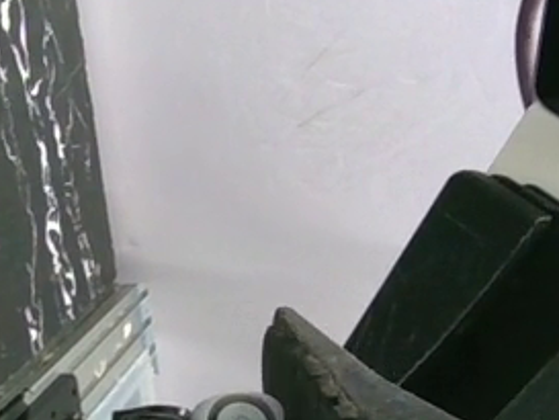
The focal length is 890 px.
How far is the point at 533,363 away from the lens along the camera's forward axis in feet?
0.688

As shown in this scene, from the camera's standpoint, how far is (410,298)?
0.206 m

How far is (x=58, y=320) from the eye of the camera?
0.673 meters

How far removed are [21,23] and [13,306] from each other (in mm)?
209

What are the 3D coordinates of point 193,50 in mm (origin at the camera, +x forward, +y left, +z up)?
(788, 78, 142)

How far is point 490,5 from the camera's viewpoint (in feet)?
2.459

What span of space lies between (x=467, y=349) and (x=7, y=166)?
0.461 metres

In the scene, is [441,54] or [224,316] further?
[224,316]

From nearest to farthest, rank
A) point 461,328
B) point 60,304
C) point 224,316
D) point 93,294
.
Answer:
1. point 461,328
2. point 60,304
3. point 93,294
4. point 224,316

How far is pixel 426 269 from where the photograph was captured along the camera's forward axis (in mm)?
207

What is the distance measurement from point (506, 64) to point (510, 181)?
56.7cm

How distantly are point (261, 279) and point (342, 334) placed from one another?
0.090 meters

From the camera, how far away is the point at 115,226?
2.741ft

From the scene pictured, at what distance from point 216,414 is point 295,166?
2.255 feet

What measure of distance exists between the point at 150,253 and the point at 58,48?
0.743 ft

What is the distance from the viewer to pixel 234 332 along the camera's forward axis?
847 millimetres

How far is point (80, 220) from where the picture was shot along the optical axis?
0.728m

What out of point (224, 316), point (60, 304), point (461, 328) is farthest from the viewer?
point (224, 316)

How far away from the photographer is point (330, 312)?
82.8 cm

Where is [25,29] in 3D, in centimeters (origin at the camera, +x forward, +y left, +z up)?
(64.6, 19.1, 13.6)

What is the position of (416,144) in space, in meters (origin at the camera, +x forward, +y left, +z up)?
(0.782, -0.113, 0.056)

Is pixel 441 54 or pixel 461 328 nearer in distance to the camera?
pixel 461 328

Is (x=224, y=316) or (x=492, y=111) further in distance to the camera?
(x=224, y=316)
